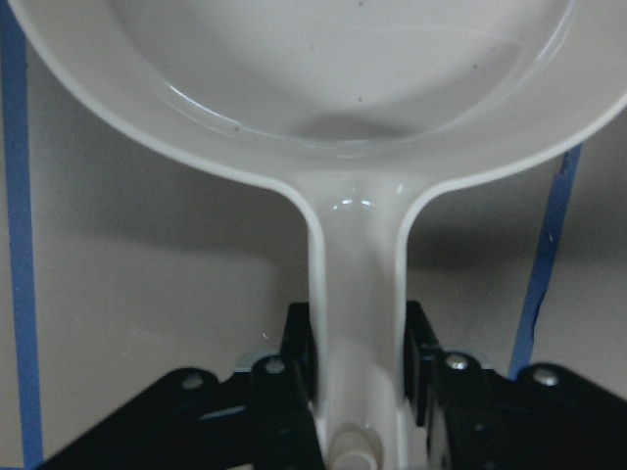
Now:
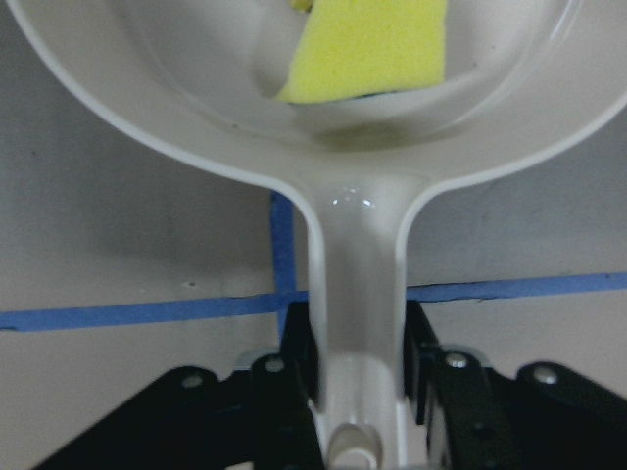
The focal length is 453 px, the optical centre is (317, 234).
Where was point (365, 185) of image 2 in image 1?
moved
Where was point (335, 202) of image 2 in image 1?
moved
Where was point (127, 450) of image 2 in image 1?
on the gripper
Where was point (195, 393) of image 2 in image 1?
on the gripper
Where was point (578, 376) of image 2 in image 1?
on the gripper
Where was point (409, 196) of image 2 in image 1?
moved
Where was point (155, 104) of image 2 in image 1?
hidden
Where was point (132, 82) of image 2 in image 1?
hidden
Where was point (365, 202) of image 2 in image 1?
moved
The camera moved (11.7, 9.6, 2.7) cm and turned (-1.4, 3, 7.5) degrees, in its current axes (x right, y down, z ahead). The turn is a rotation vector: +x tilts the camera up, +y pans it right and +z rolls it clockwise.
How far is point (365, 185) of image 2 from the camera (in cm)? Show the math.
Same point in image 1: it moved, so can't triangulate
Depth ≈ 14.5 cm
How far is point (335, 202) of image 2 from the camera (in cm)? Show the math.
Same point in image 1: it moved, so can't triangulate
Depth ≈ 14.4 cm
